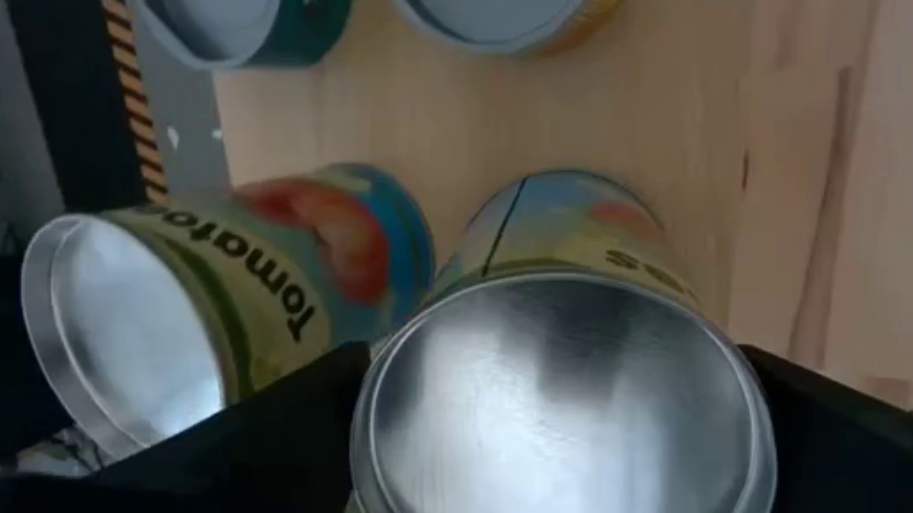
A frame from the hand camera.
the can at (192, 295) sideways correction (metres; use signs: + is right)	-0.08
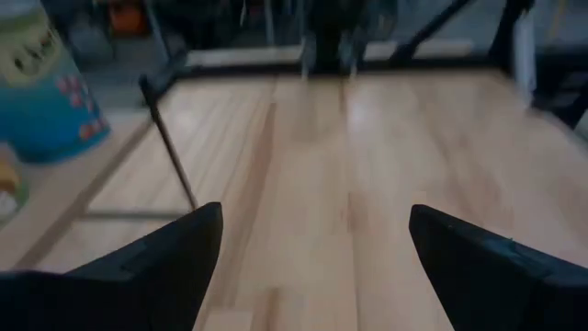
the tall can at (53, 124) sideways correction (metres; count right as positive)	-0.18
